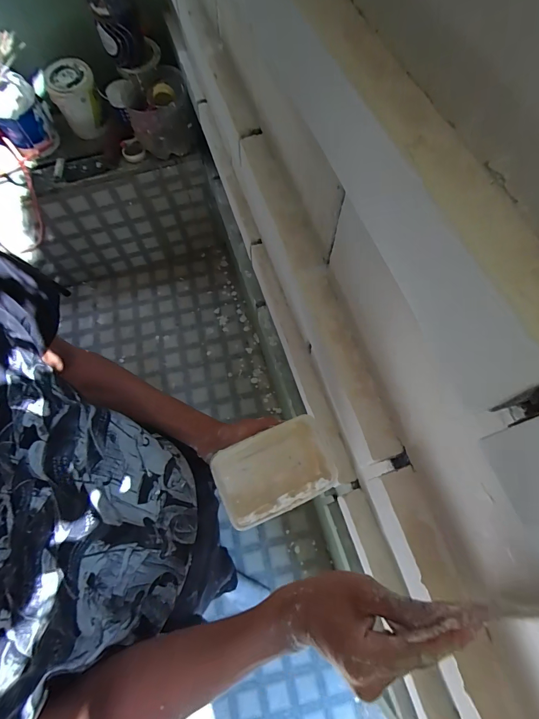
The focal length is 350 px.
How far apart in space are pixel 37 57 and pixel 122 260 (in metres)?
0.76

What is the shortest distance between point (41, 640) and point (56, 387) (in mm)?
183

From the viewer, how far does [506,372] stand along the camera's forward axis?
0.18 m

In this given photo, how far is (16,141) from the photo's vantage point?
50.59 inches

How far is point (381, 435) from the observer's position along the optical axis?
1.408 ft

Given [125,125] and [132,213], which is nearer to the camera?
[125,125]

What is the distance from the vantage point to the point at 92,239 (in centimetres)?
154.8

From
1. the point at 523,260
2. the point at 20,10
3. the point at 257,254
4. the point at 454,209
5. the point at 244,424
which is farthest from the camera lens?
the point at 20,10

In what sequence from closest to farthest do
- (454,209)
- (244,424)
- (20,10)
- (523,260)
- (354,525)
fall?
(523,260)
(454,209)
(244,424)
(354,525)
(20,10)

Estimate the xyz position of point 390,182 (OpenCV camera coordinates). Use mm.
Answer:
(84, -123, 247)

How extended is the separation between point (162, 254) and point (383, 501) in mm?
1546

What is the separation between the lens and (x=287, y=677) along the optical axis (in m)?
1.23

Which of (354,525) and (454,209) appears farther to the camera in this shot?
(354,525)

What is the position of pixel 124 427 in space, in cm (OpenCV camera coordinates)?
(-15.8, 7.5, 38.7)

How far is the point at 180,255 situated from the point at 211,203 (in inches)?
11.83

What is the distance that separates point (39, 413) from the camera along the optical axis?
28.0 centimetres

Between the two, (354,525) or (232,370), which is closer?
(354,525)

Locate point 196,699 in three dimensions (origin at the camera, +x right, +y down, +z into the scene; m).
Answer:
(-0.067, 0.309, 0.322)

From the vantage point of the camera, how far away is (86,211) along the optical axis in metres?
1.42

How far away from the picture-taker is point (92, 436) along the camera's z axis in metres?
0.33

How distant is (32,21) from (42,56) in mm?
93

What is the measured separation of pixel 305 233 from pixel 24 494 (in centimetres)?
47.4

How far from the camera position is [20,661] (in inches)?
8.67
